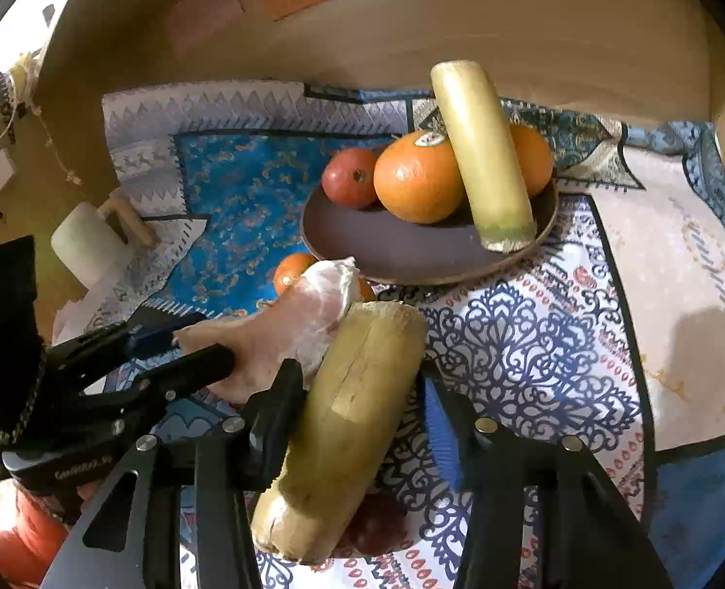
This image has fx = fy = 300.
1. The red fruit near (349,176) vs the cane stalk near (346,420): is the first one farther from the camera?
Yes.
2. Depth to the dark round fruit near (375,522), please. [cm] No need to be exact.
Roughly 10 cm.
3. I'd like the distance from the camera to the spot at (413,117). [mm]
Roughly 284 mm.
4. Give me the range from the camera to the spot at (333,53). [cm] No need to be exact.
Roughly 27 cm.
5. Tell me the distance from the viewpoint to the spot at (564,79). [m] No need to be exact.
Roughly 0.20 m.
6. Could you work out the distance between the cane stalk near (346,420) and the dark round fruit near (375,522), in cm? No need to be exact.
Roughly 5 cm.
